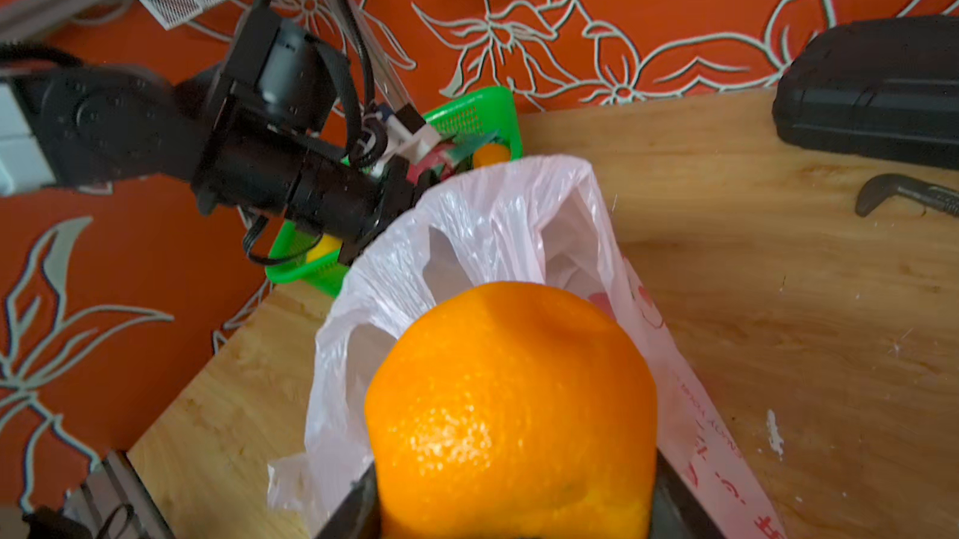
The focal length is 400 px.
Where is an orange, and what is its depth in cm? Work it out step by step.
Pixel: (510, 405)
Opposite edges: (371, 445), (655, 445)
Span in the image = 655 - 371 = 284 px
True span: about 5.7 cm
Distance from the camera = focal length * true span / span in the image = 400 * 5.7 / 284 = 8.0 cm
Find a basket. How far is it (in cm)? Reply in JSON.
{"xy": [482, 112], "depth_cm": 64.4}
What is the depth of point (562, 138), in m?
0.65
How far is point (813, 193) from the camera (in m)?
0.40
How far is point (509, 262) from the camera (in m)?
0.17
